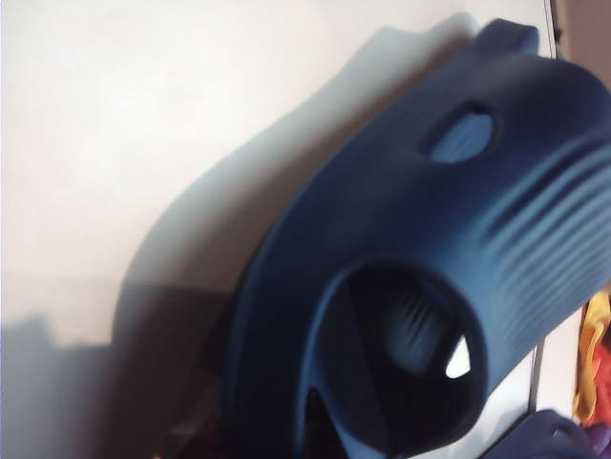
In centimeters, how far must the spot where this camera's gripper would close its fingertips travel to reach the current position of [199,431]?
3.2

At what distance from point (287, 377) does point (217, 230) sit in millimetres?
49

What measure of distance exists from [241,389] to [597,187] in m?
0.109

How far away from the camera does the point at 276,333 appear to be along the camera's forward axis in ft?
0.284

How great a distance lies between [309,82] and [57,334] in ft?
0.342

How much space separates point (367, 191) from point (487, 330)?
0.044m

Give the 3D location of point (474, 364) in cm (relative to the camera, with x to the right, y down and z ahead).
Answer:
(4.2, 3.5, 11.2)

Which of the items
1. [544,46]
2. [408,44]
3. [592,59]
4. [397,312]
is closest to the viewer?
[397,312]

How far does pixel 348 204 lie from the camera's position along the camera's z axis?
0.339 ft

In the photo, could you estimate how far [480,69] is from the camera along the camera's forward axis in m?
0.146

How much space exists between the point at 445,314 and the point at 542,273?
4.3 centimetres

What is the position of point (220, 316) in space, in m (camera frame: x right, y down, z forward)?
(-0.026, 0.024, 0.119)

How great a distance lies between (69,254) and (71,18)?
0.047 metres

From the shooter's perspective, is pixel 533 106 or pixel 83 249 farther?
pixel 533 106

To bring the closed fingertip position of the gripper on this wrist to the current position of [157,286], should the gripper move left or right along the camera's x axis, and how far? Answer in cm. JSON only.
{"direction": "left", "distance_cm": 2.8}

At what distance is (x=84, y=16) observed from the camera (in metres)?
0.088

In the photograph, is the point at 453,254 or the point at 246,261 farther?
the point at 246,261

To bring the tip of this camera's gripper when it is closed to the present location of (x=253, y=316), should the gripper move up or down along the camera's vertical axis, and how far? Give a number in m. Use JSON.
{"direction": "up", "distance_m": 0.020}

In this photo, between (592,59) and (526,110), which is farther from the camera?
(592,59)

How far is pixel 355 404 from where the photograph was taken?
12.4cm

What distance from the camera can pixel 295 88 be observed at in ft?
0.460

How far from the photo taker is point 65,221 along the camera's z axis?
8.7 centimetres

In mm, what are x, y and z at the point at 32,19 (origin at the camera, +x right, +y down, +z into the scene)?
(-52, -39, 80)

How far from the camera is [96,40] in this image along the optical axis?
9.0 centimetres

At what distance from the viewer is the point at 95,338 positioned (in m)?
0.093

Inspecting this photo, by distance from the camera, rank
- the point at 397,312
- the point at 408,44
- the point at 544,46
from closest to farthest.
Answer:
the point at 397,312 → the point at 408,44 → the point at 544,46

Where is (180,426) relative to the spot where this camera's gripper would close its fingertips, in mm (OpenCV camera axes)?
(-25, 12, 16)
